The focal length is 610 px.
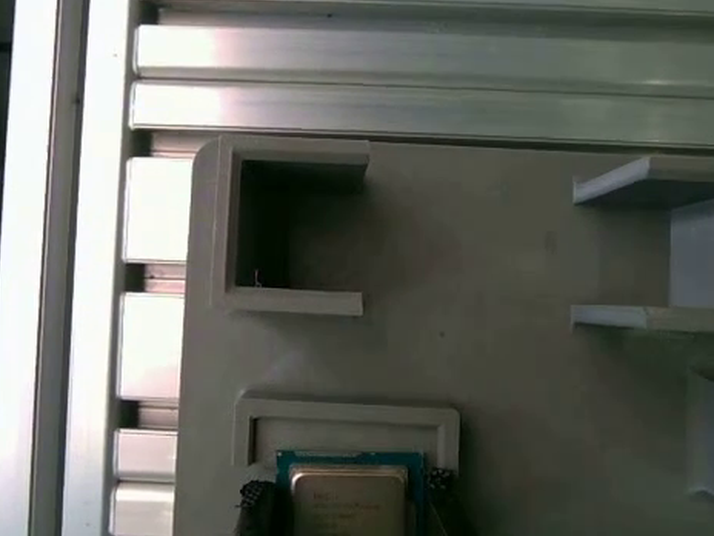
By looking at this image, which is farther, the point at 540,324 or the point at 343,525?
the point at 540,324

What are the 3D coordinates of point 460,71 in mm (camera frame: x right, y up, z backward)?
(31, 58, -183)

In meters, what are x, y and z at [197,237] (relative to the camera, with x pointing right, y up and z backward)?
(-0.046, 0.009, -0.172)

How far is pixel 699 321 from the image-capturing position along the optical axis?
0.136 metres

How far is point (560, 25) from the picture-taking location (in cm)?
18.7

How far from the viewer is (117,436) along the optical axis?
17.4cm

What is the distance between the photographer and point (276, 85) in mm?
180

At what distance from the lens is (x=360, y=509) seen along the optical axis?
0.152m

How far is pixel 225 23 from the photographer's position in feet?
0.598

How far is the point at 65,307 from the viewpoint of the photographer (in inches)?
6.93

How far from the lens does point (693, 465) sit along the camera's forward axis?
174mm

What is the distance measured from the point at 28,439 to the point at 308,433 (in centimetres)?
8.4

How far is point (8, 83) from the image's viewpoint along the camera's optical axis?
101.3 centimetres

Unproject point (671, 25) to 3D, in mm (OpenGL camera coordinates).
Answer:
(94, 73, -189)

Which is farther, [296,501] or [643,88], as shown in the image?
[643,88]

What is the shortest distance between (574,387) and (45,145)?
0.167m

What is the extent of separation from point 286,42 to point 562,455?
0.143m

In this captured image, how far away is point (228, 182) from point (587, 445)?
12.1 centimetres

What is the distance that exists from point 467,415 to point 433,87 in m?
0.096

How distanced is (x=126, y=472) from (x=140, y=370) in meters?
0.030
